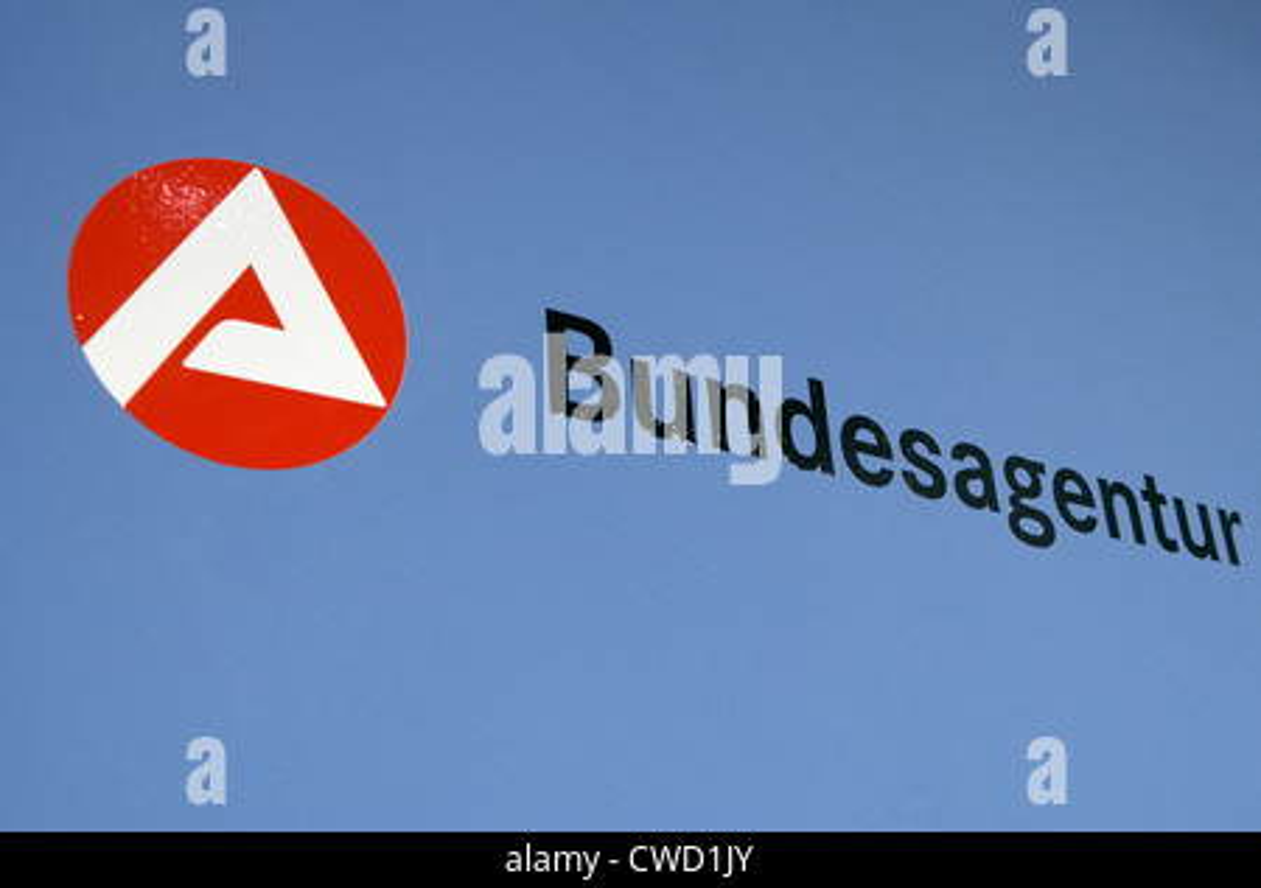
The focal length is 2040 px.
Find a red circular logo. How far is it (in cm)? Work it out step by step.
Pixel: (236, 315)
Endpoints: (88, 217), (385, 410)
Size in pixels = √((385 - 88)² + (410 - 217)²) = 354 px
Real size ≈ 29.0 cm
Depth = focal length × real size / size in pixels = 2040 × 29.0 / 354 = 167.1 cm
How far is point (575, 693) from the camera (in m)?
1.747
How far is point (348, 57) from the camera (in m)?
1.744
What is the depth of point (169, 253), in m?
1.659
